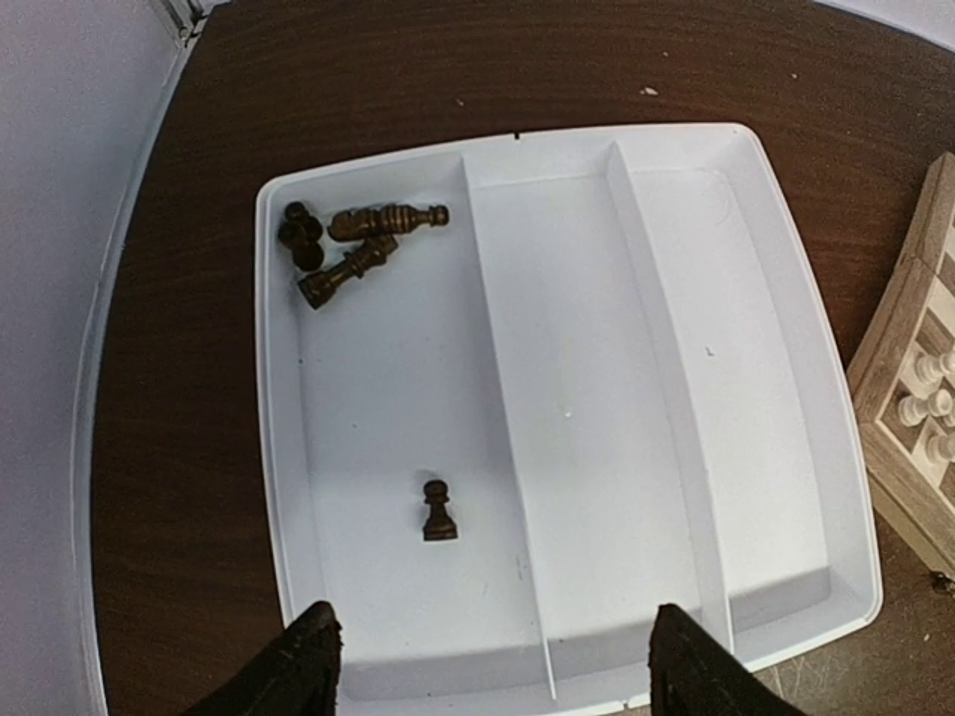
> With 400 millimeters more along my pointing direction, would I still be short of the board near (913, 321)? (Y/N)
N
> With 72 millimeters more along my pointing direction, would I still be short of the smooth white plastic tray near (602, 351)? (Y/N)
Y
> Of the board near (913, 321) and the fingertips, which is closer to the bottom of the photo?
the fingertips
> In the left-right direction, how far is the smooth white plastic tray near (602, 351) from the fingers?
52 millimeters right
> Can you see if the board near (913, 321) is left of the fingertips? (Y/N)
N
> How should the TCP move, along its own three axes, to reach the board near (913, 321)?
245 millimeters right / 22 millimeters up / 154 millimeters forward
